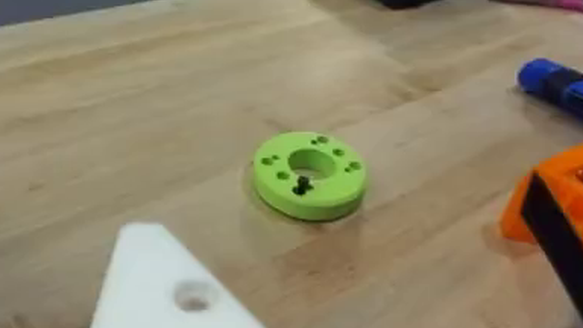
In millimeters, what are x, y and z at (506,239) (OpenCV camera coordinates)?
(160, 56, 421)

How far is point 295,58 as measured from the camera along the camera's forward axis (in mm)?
600

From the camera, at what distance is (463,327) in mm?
352

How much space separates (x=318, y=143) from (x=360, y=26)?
0.290 m

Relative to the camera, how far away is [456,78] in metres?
0.612

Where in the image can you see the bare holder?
(169, 315)

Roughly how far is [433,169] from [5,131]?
355 millimetres

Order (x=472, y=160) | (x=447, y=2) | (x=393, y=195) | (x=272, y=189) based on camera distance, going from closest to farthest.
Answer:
(x=272, y=189) < (x=393, y=195) < (x=472, y=160) < (x=447, y=2)

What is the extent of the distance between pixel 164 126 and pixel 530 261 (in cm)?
30.5

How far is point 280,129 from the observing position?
1.612ft

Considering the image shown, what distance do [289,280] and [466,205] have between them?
0.169 m

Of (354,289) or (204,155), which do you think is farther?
(204,155)

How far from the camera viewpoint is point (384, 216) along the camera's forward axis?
1.382 feet

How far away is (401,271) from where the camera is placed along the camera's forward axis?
1.249 feet

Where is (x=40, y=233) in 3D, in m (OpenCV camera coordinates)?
(-0.167, 0.046, 0.361)

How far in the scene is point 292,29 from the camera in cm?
65.3

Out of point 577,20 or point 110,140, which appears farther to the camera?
point 577,20

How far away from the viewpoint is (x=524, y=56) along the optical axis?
0.678 meters
